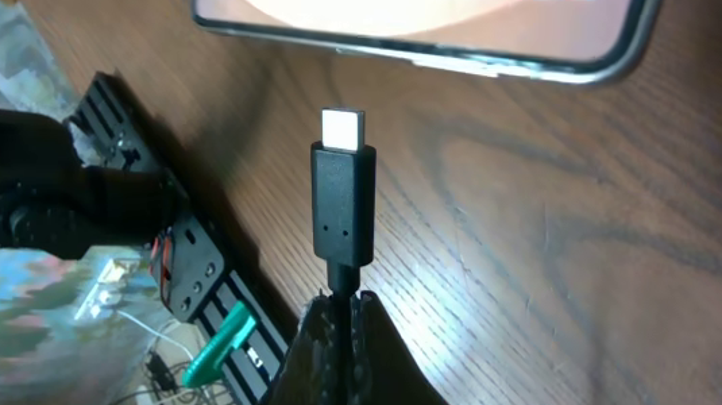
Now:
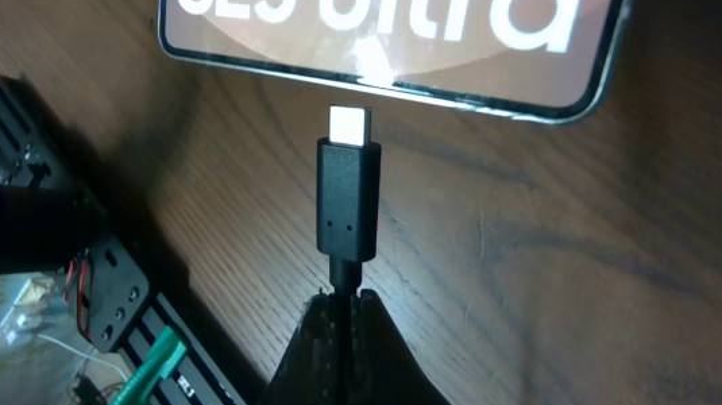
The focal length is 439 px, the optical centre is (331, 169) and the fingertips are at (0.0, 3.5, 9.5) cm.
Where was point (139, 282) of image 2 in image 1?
[215, 259]
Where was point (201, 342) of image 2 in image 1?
[269, 317]
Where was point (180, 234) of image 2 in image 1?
[251, 217]
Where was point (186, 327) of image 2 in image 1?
[256, 303]
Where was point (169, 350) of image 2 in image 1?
[240, 323]
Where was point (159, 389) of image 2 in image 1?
[231, 358]
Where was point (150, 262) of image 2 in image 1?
[224, 242]
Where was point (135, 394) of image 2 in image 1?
[209, 361]
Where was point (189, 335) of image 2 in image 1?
[259, 310]
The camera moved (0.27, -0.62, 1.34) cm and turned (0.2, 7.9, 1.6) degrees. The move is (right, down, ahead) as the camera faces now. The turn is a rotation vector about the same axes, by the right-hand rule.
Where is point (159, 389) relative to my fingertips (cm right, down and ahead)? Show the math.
In image 1: (231, 358)
Lens distortion: small, but the shift is too small to rely on once the turn is undone
Depth by eye ≈ 29.0 cm
Right of the camera ≈ -11.5 cm
Down from the camera ≈ 14.7 cm
Offset = (right, down, depth) - fingertips = (-11.5, 14.7, 29.0) - (0.0, 3.5, 9.5) = (-11.5, 11.2, 19.5) cm
If I closed now, would that point be between the fingertips? no
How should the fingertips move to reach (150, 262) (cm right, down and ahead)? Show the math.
In image 1: (224, 242)
Lens distortion: small, but the shift is too small to rely on once the turn is undone
Depth by eye ≈ 31.9 cm
Right of the camera = (x - centre x) · depth / focal length = (150 - 331) · 31.9 / 439 = -13.2 cm
Down from the camera = (y - centre y) · depth / focal length = (262 - 169) · 31.9 / 439 = 6.8 cm
Offset = (right, down, depth) - fingertips = (-13.2, 6.8, 31.9) - (0.0, 3.5, 9.5) = (-13.2, 3.3, 22.4) cm
If I closed now, would that point be between the fingertips? no
